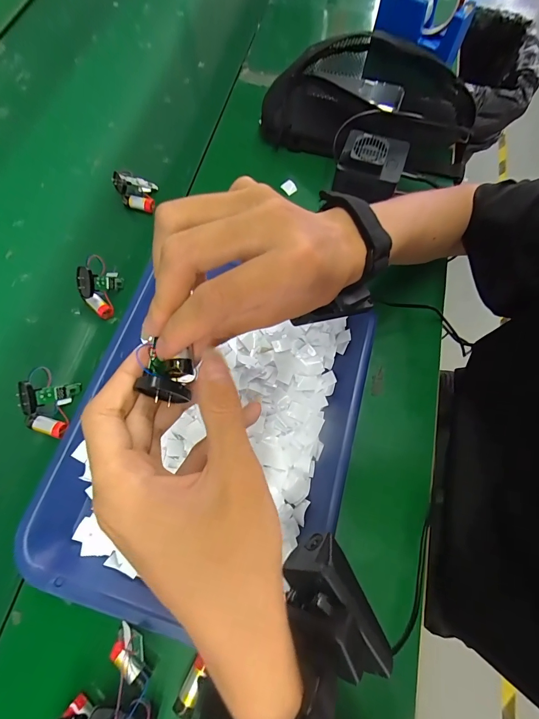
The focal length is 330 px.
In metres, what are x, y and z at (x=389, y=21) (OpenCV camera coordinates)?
(0.195, -0.548, 0.527)

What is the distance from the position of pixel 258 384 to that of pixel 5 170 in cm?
44.7

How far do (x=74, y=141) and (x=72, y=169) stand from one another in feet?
0.19

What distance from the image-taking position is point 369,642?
0.539 ft

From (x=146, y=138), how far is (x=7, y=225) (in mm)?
223

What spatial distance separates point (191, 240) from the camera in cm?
13.9

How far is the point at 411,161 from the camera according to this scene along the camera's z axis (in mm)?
471

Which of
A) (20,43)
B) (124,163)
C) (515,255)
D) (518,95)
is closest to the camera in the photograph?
(515,255)

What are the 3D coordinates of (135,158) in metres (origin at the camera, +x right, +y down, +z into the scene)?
(-0.188, -0.282, 0.457)

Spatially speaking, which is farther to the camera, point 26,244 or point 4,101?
point 4,101

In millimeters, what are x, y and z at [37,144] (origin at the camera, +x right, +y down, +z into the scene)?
(-326, -302, 457)

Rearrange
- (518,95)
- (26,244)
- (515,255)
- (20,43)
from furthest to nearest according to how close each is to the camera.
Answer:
(518,95), (20,43), (26,244), (515,255)

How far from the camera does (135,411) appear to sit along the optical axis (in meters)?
0.17

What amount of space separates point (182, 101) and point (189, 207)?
0.48m

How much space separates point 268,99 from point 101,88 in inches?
11.01

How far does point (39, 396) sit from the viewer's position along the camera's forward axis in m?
0.31

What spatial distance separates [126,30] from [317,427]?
28.41 inches

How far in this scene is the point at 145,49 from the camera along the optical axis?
0.55 metres

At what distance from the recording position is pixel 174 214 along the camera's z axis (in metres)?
0.14

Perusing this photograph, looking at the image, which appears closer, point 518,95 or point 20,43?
point 20,43

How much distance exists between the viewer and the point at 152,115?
0.49m

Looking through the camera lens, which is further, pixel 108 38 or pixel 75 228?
pixel 108 38

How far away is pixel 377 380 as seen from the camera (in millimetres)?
349
